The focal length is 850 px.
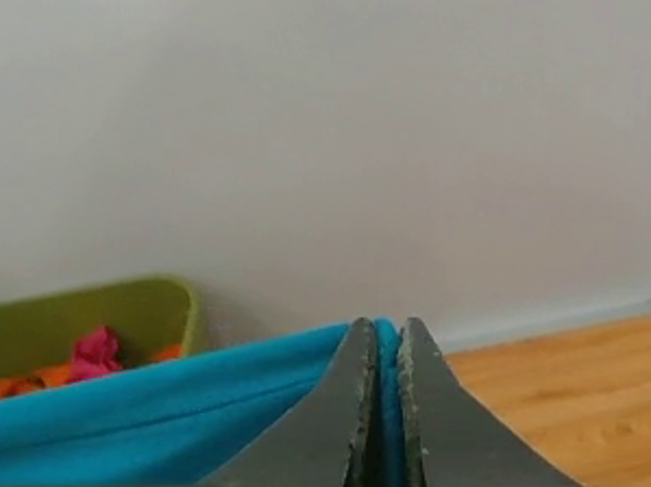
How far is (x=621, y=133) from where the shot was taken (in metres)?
0.820

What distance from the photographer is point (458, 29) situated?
762mm

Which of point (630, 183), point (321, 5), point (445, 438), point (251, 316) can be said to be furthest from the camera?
point (251, 316)

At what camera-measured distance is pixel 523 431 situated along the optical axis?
835mm

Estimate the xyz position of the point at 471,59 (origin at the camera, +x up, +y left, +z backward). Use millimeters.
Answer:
(173, -137, -779)

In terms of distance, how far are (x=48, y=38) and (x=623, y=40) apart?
527 millimetres

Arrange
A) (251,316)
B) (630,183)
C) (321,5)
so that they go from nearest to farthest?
1. (321,5)
2. (630,183)
3. (251,316)

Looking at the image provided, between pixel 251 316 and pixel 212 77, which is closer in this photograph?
pixel 212 77

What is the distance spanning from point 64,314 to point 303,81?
0.379m

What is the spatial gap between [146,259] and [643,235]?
536mm

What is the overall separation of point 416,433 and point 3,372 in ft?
3.242

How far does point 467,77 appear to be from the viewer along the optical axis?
788 mm

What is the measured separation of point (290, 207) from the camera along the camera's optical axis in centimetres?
87.8

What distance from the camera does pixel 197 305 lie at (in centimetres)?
85.2

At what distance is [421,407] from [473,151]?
759mm

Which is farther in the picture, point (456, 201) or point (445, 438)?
point (456, 201)

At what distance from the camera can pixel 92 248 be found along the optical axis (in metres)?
0.913

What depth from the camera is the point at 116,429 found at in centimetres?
14.8

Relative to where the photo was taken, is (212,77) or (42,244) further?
(42,244)

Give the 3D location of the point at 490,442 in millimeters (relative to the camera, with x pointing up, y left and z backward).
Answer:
(-21, -17, -87)

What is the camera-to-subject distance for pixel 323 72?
31.12 inches

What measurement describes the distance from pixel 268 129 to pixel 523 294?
1.132ft

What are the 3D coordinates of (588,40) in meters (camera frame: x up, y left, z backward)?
(0.190, -0.246, -0.763)
